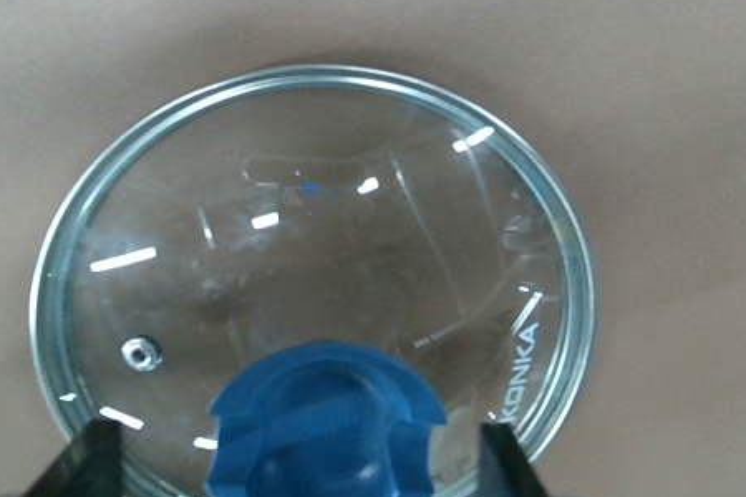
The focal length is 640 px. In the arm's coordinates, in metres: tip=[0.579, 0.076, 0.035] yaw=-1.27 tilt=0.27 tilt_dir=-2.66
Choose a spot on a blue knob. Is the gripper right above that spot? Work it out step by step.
Blue knob: at (325, 421)
Where the gripper would land: (303, 438)
Gap right in the picture ≈ 0.005 m
Gap up in the picture ≈ 0.013 m
Picture right, in the arm's axes = (cos(yaw), sin(yaw)) = (cos(-1.27), sin(-1.27)) = (0.296, -0.955)
Picture up, in the arm's axes = (-sin(yaw), cos(yaw)) = (0.955, 0.296)
Move = gap right * picture right + gap up * picture up = 0.005 * (0.296, -0.955) + 0.013 * (0.955, 0.296) = (0.014, -0.001) m
Goal = tip + move = (0.579, 0.076) + (0.014, -0.001) = (0.593, 0.075) m
Length of the move = sqrt(0.014^2 + (-0.001)^2) = 0.014 m
Lined up (within 0.02 m)? 0.014 < 0.02, so yes
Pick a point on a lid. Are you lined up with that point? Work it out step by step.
Lid: at (289, 206)
Where the gripper would land: (303, 438)
Gap right in the picture ≈ -0.002 m
Gap up in the picture ≈ 0.047 m
Picture right, in the arm's axes = (cos(yaw), sin(yaw)) = (cos(-1.27), sin(-1.27)) = (0.296, -0.955)
Picture up, in the arm's axes = (-sin(yaw), cos(yaw)) = (0.955, 0.296)
Move = gap right * picture right + gap up * picture up = -0.002 * (0.296, -0.955) + 0.047 * (0.955, 0.296) = (0.044, 0.016) m
Goal = tip + move = (0.579, 0.076) + (0.044, 0.016) = (0.623, 0.092) m
Length of the move = sqrt(0.044^2 + 0.016^2) = 0.047 m
Lined up (within 0.02 m)? 0.047 >= 0.02, so no
